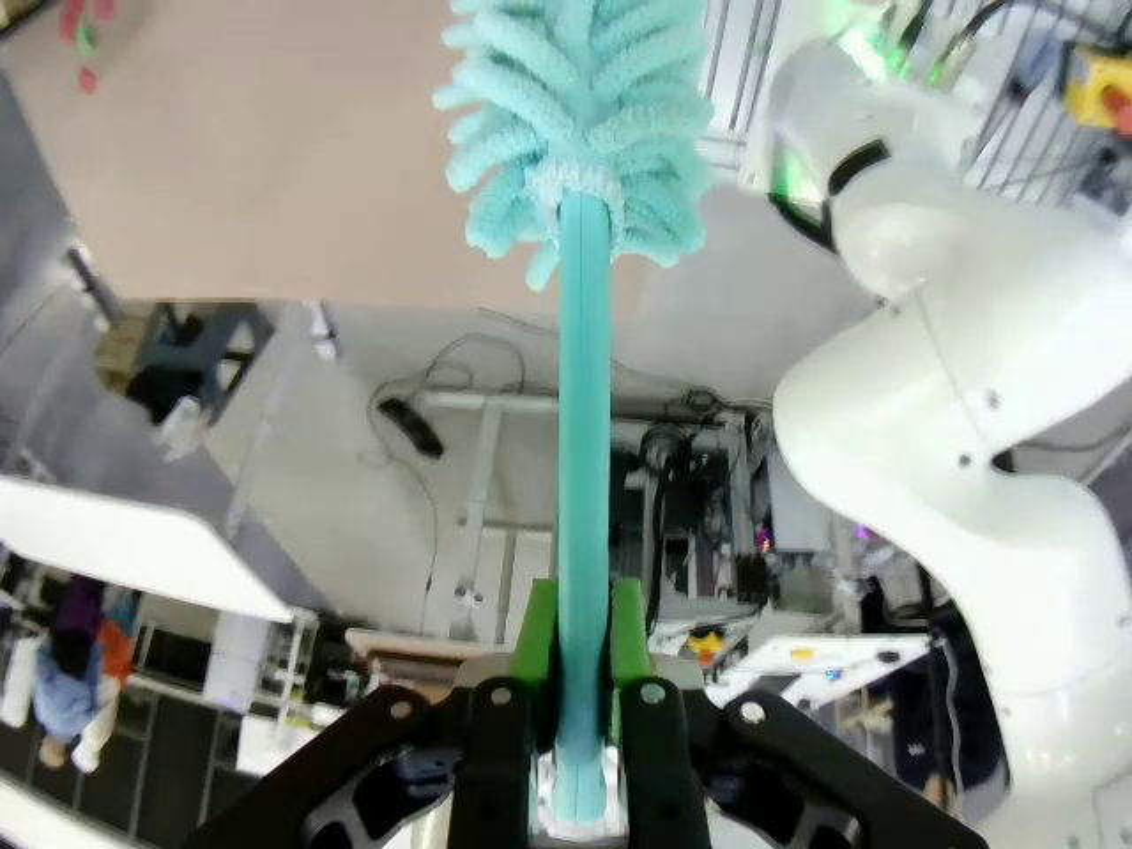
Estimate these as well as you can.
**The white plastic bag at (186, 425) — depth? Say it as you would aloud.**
one thousand five hundred forty millimetres

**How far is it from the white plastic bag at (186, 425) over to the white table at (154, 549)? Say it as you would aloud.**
three hundred ninety-seven millimetres

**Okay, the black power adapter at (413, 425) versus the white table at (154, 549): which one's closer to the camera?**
the white table

